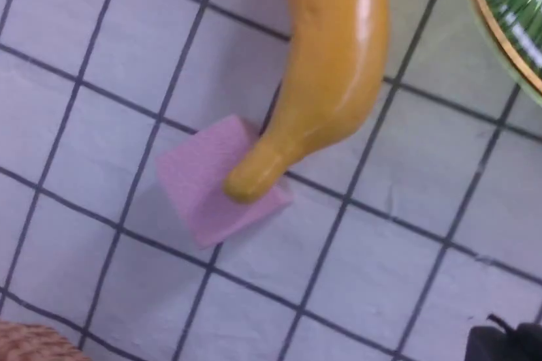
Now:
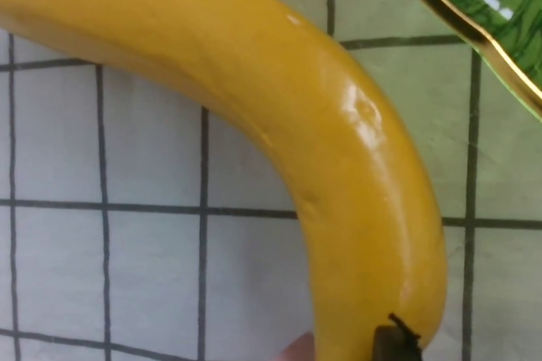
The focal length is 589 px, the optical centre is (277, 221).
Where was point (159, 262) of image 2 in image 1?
[151, 29]
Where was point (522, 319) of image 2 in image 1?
[403, 157]
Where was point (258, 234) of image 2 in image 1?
[243, 36]
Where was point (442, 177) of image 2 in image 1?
[393, 44]
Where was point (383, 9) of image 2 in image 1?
out of view
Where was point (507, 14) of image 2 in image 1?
out of view
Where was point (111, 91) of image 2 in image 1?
out of view
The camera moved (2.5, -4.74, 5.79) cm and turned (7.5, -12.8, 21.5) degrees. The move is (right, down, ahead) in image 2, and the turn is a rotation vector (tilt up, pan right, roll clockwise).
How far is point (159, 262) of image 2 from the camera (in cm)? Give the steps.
In image 1: (151, 29)
Lens distortion: small
Without the rotation = (151, 29) rotated by (-7.5, 12.8, -21.5) degrees = (240, 146)
Shift in y = 146 − 262 = -116 px
Pixels from centre = 146 − 221 = -75 px
Depth = (focal length × move down − pixels from centre × move ahead) / shift = (589 × (-4.74) − (-75) × 5.79) / (-116) = (-2791.86 − (-434.25)) / (-116) = -2357.61 / (-116) = 20.3 cm
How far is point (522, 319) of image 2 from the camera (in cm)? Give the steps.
In image 1: (403, 157)
Lens distortion: small
Without the rotation = (403, 157) rotated by (-7.5, 12.8, -21.5) degrees = (524, 161)
Shift in y = 161 − 319 = -158 px
Pixels from centre = 161 − 221 = -60 px
Depth = (focal length × move down − pixels from centre × move ahead) / shift = (589 × (-4.74) − (-60) × 5.79) / (-158) = (-2791.86 − (-347.4)) / (-158) = -2444.46 / (-158) = 15.5 cm
